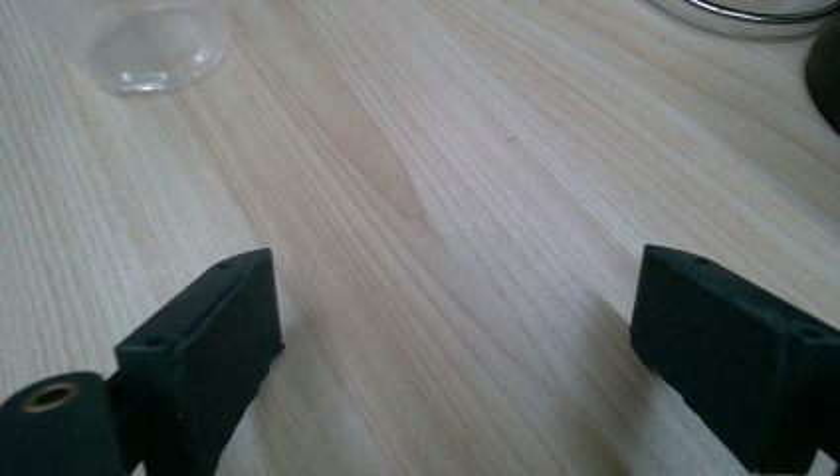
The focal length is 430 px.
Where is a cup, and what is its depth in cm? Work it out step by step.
Pixel: (147, 44)
Edges: (60, 46), (226, 46)
Size in the image = 226 - 60 = 166 px
Real size: about 5.6 cm
Distance = focal length * real size / size in the image = 430 * 5.6 / 166 = 14.5 cm
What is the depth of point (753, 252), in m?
0.110
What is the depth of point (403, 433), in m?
0.090
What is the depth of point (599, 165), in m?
0.123
